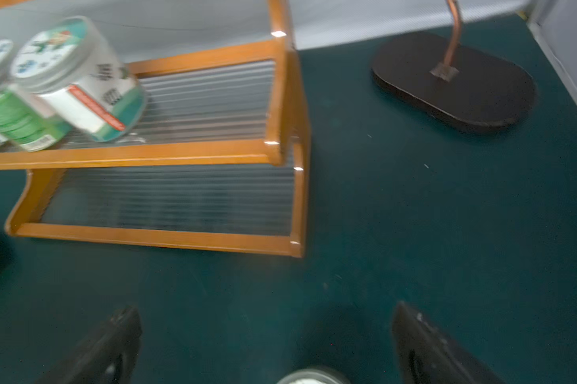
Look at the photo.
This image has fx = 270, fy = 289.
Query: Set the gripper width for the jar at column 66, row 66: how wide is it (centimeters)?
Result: 7.7 centimeters.
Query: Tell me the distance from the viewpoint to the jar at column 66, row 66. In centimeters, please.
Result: 22.9 centimeters.
